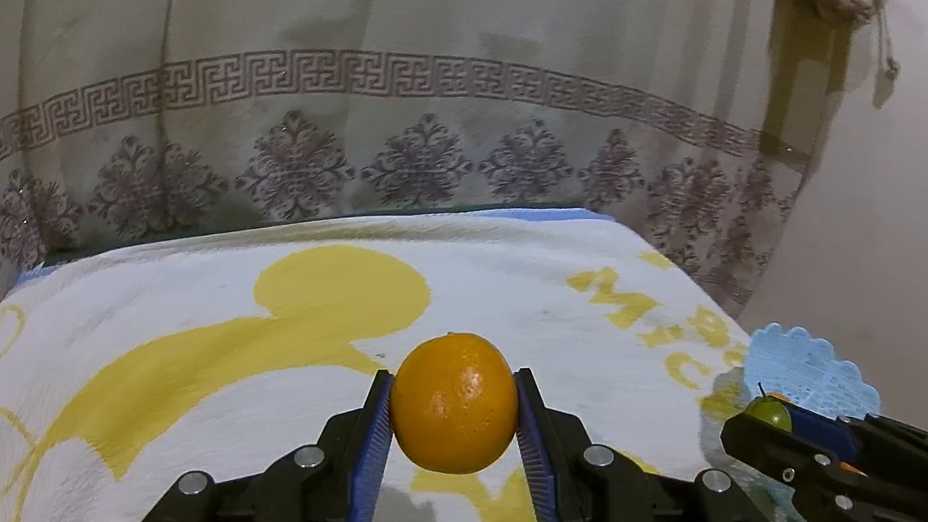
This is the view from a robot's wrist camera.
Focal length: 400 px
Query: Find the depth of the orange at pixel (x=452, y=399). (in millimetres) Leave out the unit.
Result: 100
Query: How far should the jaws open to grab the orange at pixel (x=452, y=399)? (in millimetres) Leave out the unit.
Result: 35
